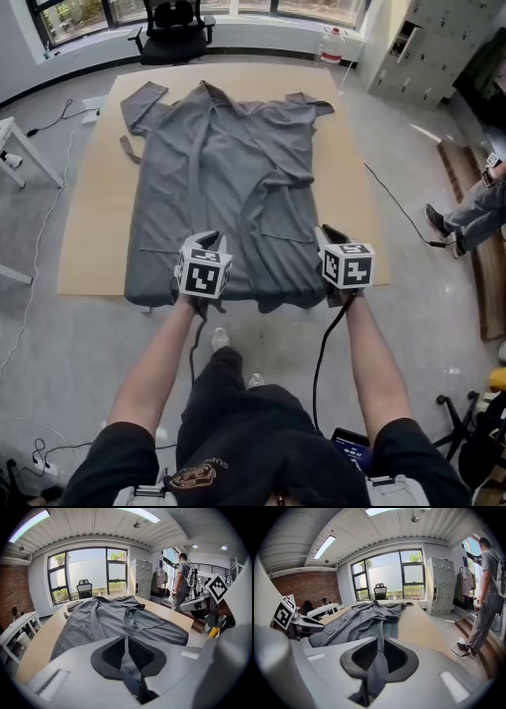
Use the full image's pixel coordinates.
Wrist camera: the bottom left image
Quick one: depth of point x=133, y=585?
A. 4.102 m
B. 2.302 m
B

From the camera, how far is point x=148, y=581?
A. 2.347 m
B. 1.565 m
A

How far off is the robe seen at x=106, y=617 from whoever took this picture?
A. 1.018 m
B. 0.574 m
C. 0.324 m
C

